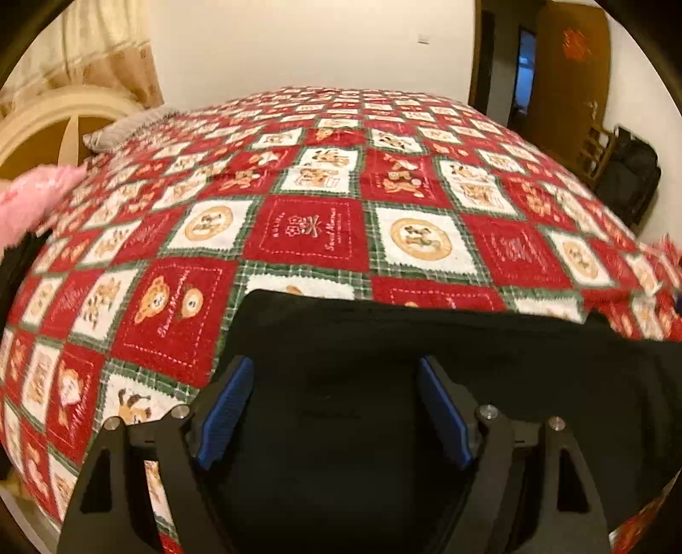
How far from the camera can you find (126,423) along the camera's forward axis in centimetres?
9.7

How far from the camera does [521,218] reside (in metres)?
0.208

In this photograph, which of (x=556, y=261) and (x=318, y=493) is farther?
(x=556, y=261)

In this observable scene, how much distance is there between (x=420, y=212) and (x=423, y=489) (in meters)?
0.203

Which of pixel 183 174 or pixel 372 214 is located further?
pixel 183 174

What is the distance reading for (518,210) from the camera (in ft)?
0.718

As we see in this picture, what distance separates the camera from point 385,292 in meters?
0.153

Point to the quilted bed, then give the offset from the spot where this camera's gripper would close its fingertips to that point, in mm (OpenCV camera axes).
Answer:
(307,229), offset (-19, -80, 63)

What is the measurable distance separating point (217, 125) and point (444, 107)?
63.1 centimetres

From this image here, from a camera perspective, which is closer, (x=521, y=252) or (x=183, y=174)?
(x=521, y=252)

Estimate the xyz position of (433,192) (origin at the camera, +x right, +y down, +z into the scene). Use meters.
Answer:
(0.101, -0.099, 0.236)

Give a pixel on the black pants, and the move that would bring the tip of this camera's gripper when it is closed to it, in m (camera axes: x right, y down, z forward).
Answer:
[345,369], offset (0.006, 0.002, -0.013)

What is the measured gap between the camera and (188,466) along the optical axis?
0.153 ft

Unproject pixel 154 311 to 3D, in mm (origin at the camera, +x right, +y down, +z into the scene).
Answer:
(-119, 14, 144)

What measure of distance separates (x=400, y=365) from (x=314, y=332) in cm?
4.6

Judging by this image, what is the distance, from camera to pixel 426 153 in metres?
0.307

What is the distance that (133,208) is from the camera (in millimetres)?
267

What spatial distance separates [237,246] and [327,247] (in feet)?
0.218

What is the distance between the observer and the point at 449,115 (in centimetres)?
51.1
